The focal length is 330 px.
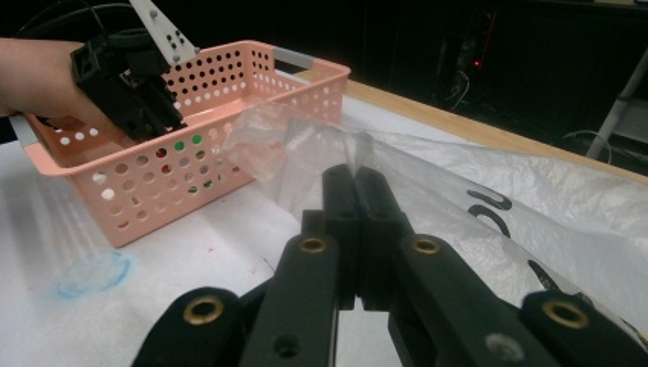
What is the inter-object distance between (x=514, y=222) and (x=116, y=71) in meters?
0.349

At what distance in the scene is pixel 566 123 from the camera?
4.810 feet

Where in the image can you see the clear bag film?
(359,153)

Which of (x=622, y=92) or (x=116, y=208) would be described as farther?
(x=622, y=92)

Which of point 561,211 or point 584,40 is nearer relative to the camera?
point 561,211

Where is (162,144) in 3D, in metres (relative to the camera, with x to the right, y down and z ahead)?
(-0.121, -0.029, 0.249)

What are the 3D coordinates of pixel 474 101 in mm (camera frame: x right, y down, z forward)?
(864, -467, 1894)

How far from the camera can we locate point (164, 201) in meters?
0.275

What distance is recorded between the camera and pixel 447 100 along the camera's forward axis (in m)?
1.863

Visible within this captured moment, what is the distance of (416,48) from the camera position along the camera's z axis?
1.418 m

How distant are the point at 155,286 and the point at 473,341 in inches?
9.54

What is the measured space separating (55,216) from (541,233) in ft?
1.366

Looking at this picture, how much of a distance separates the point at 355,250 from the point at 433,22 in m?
1.570

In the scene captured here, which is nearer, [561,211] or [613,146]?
[561,211]

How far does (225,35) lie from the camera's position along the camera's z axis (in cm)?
110.4

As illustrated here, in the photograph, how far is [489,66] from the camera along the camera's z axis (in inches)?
70.35

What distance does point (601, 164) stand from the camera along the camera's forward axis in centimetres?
39.4

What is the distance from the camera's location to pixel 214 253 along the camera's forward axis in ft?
0.858
